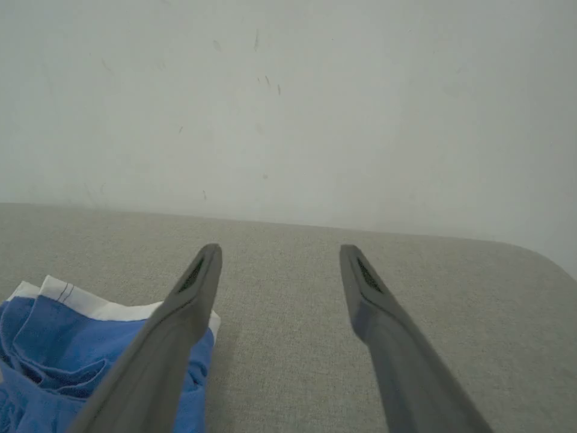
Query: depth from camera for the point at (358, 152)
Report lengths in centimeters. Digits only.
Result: 51.7
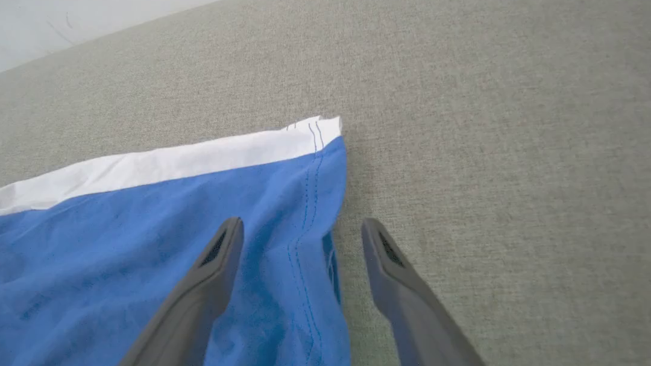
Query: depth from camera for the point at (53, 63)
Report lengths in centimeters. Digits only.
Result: 34.5
